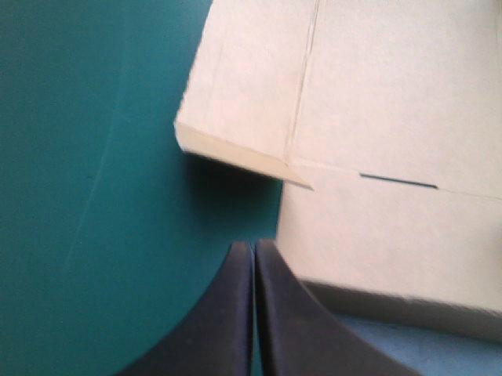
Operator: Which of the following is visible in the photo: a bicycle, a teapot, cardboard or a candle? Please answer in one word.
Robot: Cardboard
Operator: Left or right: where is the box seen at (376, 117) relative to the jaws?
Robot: right
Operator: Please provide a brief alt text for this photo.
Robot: Tan cardboard box on a dark teal surface
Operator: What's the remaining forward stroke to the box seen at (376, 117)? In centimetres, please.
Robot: 22.7
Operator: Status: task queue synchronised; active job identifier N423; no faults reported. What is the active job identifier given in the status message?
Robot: N423
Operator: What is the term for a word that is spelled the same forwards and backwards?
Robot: A palindrome
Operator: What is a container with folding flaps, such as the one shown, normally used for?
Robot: Storing or shipping items
